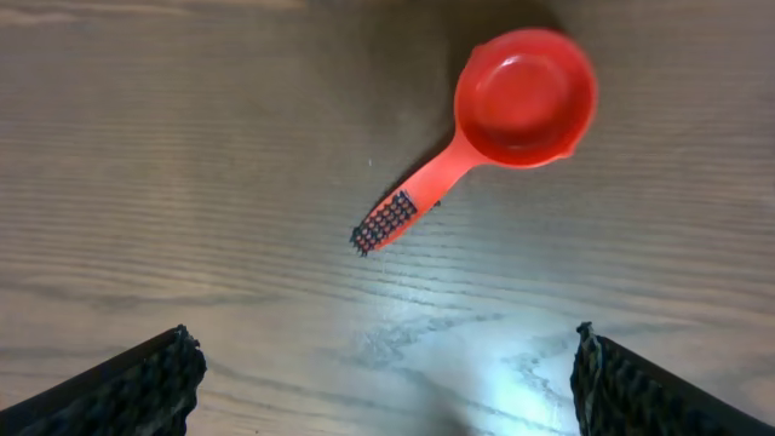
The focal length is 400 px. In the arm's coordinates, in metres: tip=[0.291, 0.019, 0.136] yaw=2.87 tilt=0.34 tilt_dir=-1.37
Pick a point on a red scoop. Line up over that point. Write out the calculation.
Red scoop: at (526, 95)
Going straight down, the gripper lands at: (428, 237)
Error right in the picture ≈ 0.050 m
Error up in the picture ≈ 0.081 m
Picture right, in the arm's axes = (cos(yaw), sin(yaw)) = (cos(2.87), sin(2.87)) = (-0.963, 0.268)
Picture up, in the arm's axes = (-sin(yaw), cos(yaw)) = (-0.268, -0.963)
Move = error right * picture right + error up * picture up = 0.050 * (-0.963, 0.268) + 0.081 * (-0.268, -0.963) = (-0.070, -0.065) m
Target = tip + move = (0.291, 0.019) + (-0.070, -0.065) = (0.221, -0.046) m
Length of the move = sqrt((-0.070)^2 + (-0.065)^2) = 0.096 m
Lined up to begin with (within 0.02 m)? 0.096 >= 0.02, so no
